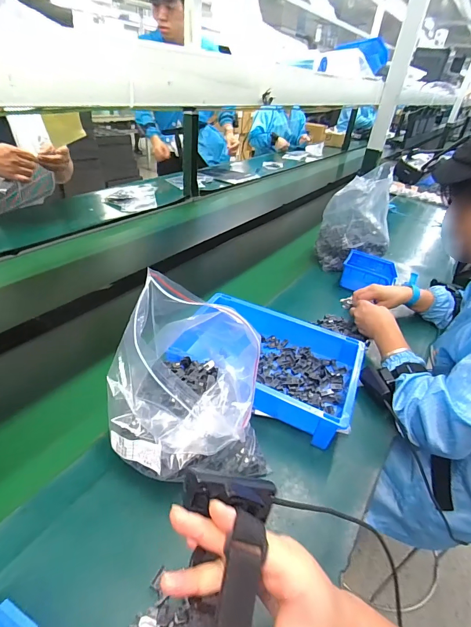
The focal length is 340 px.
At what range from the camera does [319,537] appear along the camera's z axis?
40.8 cm

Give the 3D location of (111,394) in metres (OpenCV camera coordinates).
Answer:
(-0.143, 0.093, 0.391)

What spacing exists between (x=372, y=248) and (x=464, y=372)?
0.57m

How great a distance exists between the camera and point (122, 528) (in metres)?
0.39

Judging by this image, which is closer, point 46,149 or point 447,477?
point 447,477

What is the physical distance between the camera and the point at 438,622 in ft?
3.23

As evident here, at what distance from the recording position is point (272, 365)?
62.6cm

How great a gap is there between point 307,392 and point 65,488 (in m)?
0.38

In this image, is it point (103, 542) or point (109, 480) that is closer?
point (103, 542)

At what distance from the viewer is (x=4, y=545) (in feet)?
1.22

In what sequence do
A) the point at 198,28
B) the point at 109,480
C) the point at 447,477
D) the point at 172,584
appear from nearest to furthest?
the point at 172,584 < the point at 109,480 < the point at 447,477 < the point at 198,28

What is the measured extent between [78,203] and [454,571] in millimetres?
1823

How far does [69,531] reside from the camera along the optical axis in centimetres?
38.5

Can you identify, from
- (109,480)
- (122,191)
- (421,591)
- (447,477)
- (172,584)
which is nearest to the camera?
(172,584)

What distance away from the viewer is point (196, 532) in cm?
21.9

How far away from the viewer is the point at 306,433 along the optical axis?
52.6 cm

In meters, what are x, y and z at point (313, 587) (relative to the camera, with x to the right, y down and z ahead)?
(0.050, 0.175, 0.218)

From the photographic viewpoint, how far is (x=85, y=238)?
1.07 metres

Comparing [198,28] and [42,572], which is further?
[198,28]

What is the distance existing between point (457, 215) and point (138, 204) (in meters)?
1.09

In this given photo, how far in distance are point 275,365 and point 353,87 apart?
81.5 centimetres

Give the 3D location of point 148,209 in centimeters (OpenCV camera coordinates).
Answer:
(-33.7, -40.5, 132.8)

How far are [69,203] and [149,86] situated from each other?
119.4cm
